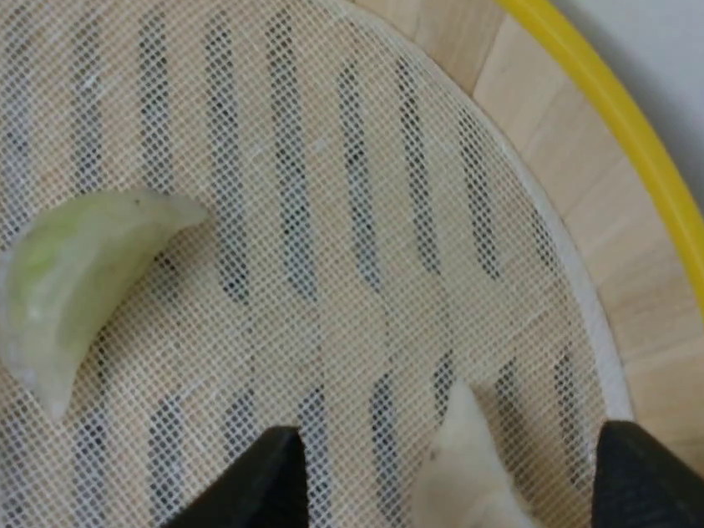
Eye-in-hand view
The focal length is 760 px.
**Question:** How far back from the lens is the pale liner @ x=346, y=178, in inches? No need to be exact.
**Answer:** From the viewpoint of this photo, the pale liner @ x=346, y=178 is 7 in away.

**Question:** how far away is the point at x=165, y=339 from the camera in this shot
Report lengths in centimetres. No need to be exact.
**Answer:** From the lens, the point at x=165, y=339 is about 15 cm away.

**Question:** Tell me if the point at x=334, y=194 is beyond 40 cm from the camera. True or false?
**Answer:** False.

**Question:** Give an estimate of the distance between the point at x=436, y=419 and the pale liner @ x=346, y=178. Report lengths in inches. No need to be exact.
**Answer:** The distance separating the point at x=436, y=419 and the pale liner @ x=346, y=178 is roughly 2 in.

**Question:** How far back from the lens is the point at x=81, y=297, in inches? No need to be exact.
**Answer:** From the viewpoint of this photo, the point at x=81, y=297 is 6 in away.

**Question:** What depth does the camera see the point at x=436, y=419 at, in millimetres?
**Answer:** The distance from the camera to the point at x=436, y=419 is 153 mm.

